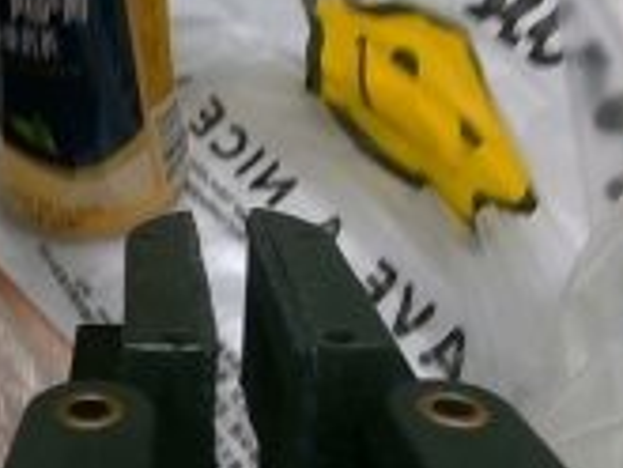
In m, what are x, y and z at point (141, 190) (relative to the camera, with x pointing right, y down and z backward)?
(-0.049, -0.013, -0.232)

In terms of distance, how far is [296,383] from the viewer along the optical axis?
83 millimetres

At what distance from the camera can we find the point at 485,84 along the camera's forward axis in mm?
232

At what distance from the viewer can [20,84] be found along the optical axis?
20.2 centimetres

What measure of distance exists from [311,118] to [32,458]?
227 millimetres

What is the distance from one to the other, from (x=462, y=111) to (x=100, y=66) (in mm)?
101

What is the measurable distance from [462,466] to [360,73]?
0.204m

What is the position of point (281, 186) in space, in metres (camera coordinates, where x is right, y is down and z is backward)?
(-0.010, -0.015, -0.260)

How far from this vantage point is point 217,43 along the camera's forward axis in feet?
0.997

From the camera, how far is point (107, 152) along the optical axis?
0.218m

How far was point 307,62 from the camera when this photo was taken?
28.4 cm

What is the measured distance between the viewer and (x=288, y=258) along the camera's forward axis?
0.326 feet

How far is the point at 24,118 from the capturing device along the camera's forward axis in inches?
8.29

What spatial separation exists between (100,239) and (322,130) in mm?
85

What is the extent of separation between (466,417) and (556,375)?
0.142m

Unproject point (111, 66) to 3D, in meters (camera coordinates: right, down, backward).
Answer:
(-0.050, -0.042, -0.200)

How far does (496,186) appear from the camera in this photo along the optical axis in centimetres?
23.2
